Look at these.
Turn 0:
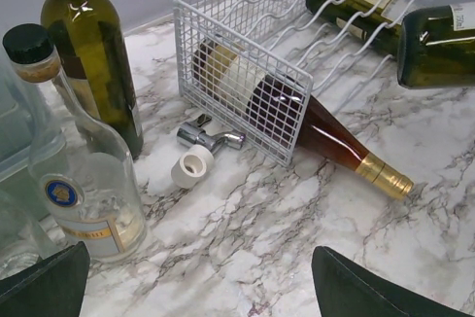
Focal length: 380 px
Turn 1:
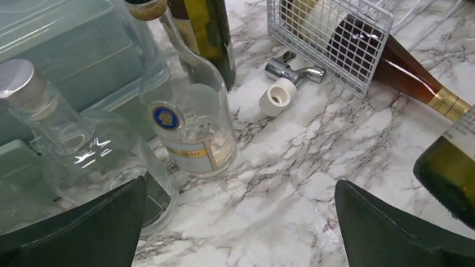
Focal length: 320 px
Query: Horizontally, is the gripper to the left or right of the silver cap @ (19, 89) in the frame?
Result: right
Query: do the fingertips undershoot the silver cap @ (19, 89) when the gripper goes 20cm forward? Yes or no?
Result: no
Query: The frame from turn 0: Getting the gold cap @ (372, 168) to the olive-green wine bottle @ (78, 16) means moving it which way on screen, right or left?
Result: left
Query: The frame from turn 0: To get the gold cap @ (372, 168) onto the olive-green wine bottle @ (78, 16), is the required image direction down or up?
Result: up
